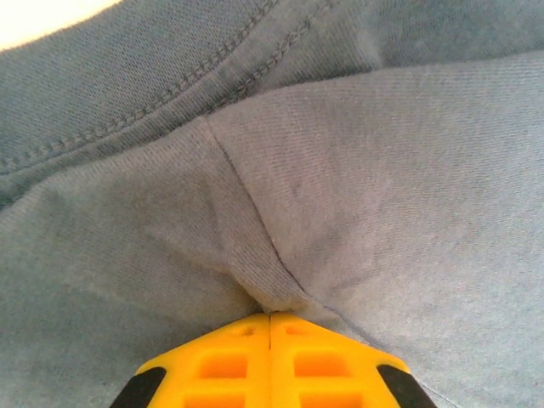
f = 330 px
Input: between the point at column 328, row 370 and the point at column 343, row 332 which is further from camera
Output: The point at column 343, row 332.
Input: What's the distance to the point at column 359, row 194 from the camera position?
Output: 0.079 metres.
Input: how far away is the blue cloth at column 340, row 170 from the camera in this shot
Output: 0.076 metres.
